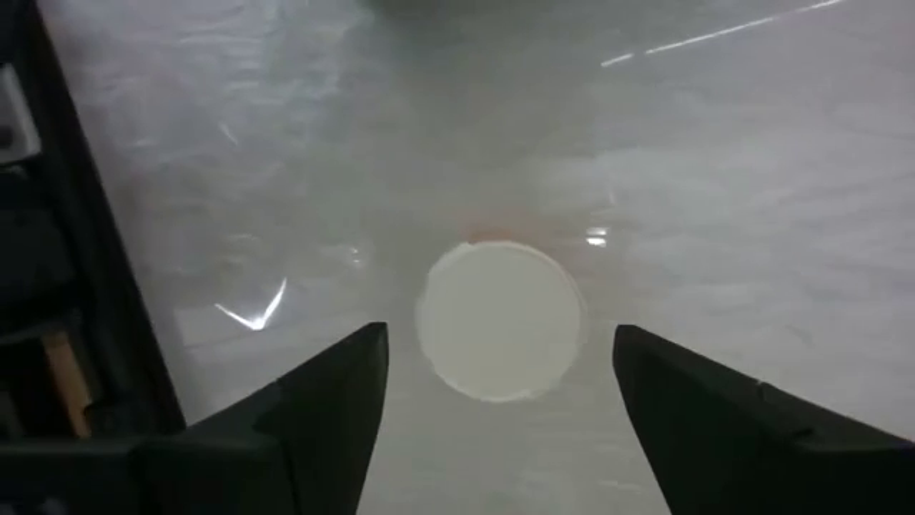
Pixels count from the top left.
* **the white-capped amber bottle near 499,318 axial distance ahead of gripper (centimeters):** 2.3
